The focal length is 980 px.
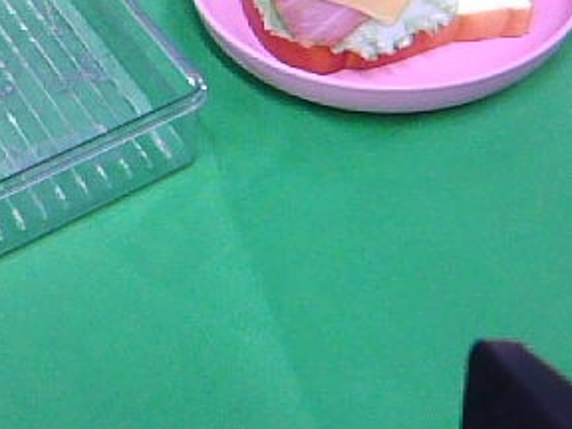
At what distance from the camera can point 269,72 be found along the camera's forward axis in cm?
47.2

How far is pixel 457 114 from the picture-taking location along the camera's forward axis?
1.591 ft

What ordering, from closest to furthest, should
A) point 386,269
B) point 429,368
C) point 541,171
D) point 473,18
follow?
point 429,368 → point 386,269 → point 541,171 → point 473,18

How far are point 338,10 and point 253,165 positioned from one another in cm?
9.0

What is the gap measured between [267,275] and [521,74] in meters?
0.157

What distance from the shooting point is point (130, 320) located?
41.1 centimetres

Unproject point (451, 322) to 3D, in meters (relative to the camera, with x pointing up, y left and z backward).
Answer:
(-0.044, -0.068, -0.414)

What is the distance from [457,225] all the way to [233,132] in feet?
0.379

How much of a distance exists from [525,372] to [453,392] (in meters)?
0.292

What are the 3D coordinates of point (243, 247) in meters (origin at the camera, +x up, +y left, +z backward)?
(-0.014, 0.019, -0.435)

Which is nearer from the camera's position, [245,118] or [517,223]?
[517,223]

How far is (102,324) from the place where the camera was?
40.9 centimetres

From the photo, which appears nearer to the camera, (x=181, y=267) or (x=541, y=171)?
(x=181, y=267)

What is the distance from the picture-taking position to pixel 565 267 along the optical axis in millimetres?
432

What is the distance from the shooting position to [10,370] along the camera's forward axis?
1.299 feet

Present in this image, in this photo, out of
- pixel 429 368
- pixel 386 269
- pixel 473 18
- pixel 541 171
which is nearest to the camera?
pixel 429 368

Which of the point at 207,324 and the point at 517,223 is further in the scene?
the point at 517,223

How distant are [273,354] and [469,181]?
5.05 inches

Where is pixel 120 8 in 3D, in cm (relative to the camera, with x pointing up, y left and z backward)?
(10.1, 8.2, -47.4)

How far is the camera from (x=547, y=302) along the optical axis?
1.381ft

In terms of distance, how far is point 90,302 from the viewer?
416 mm

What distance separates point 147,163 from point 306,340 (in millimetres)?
110

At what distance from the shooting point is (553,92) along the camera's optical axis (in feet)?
1.621
